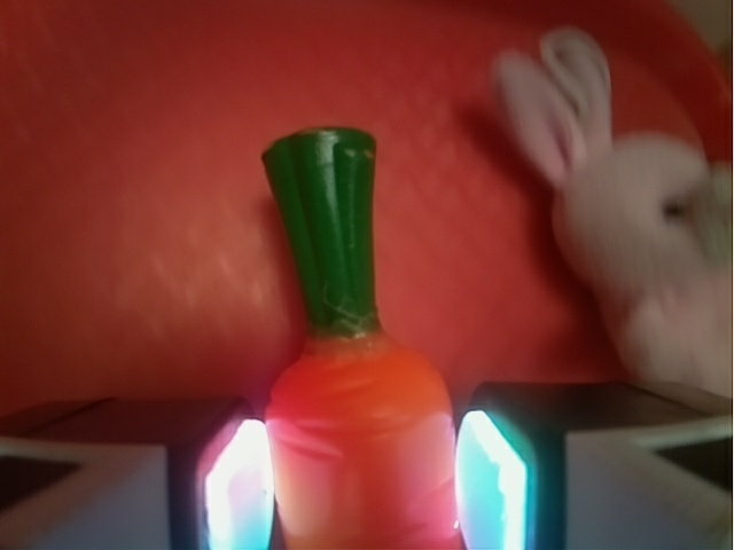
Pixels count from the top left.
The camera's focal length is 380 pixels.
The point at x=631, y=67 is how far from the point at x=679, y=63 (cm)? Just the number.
2.0
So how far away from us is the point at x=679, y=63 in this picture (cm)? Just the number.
10.3
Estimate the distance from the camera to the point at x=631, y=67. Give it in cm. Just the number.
10.1
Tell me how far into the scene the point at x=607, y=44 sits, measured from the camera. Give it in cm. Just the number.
9.8
